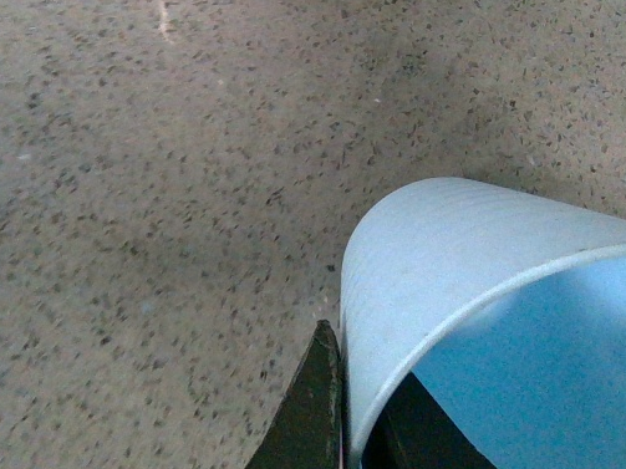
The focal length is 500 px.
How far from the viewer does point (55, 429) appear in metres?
0.137

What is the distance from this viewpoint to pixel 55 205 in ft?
0.469

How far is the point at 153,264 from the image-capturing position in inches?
5.73

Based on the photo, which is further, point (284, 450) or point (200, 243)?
point (200, 243)

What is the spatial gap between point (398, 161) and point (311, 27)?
5.2 cm

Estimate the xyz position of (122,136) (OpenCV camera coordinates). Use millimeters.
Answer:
(-58, -30, 148)

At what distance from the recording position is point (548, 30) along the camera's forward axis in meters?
0.175

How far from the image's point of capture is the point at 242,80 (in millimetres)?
156

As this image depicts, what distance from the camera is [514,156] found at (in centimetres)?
16.7

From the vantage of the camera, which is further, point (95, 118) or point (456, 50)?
point (456, 50)

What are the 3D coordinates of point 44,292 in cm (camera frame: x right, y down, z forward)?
(-7.7, 1.7, 14.0)

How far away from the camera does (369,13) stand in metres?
0.165

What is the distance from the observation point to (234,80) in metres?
0.155

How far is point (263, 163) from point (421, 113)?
0.055m

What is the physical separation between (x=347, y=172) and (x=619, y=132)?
100 mm

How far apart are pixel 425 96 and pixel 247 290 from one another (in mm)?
86

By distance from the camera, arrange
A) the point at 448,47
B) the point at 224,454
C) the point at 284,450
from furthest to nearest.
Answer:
the point at 448,47
the point at 224,454
the point at 284,450

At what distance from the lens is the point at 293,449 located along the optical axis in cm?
6.6

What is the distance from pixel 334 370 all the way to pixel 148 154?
97 millimetres

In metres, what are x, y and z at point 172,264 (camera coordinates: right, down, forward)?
(-0.042, 0.009, 0.146)

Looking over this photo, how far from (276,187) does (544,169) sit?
9.1 centimetres

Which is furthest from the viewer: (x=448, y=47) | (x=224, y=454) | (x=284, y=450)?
(x=448, y=47)
